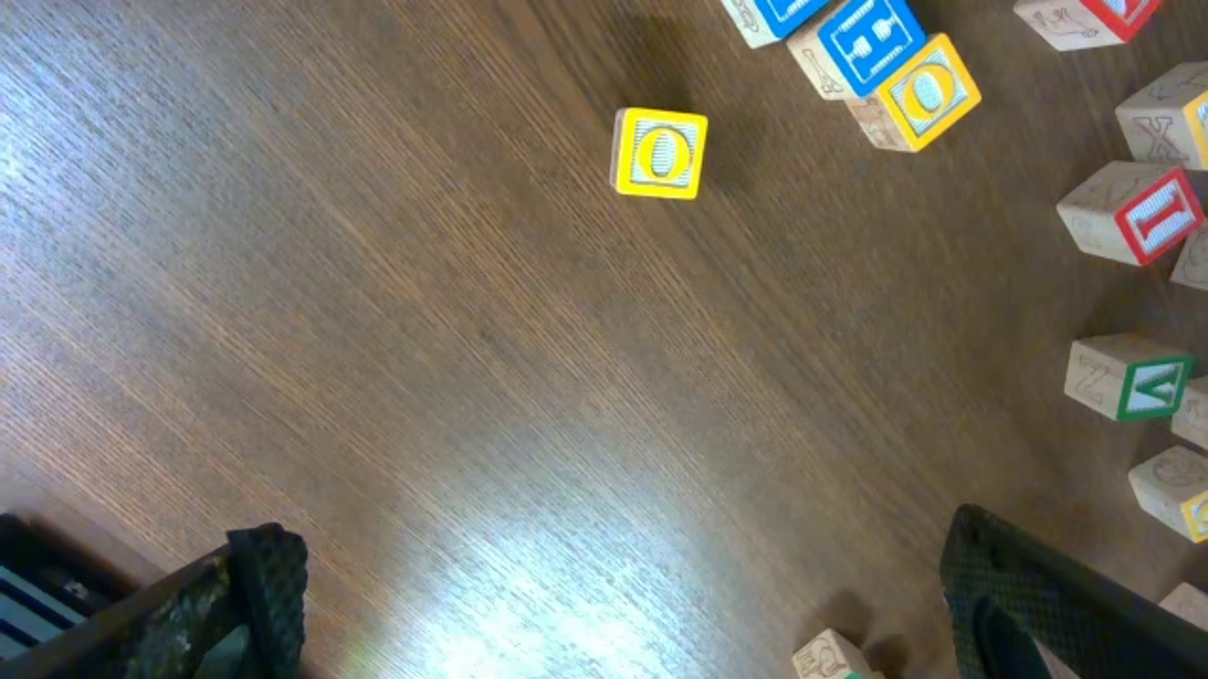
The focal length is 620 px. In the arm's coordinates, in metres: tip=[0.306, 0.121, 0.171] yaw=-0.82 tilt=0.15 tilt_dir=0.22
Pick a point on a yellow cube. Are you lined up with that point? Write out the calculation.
Yellow cube: at (655, 134)
Going straight down, the gripper lands at: (569, 284)
Offset right in the picture ≈ 0.030 m
Offset up in the picture ≈ 0.063 m
Picture right, in the arm's axes = (cos(yaw), sin(yaw)) = (cos(-0.82), sin(-0.82)) = (0.682, -0.731)
Picture up, in the arm's axes = (-sin(yaw), cos(yaw)) = (0.731, 0.682)
Move = offset right × picture right + offset up × picture up = 0.030 × (0.682, -0.731) + 0.063 × (0.731, 0.682) = (0.067, 0.021) m
New position = tip + move = (0.306, 0.121) + (0.067, 0.021) = (0.373, 0.142) m
Length of the move = √(0.067² + 0.021²) = 0.070 m
Lined up (within 0.02 m)? 0.070 ≥ 0.02, so no
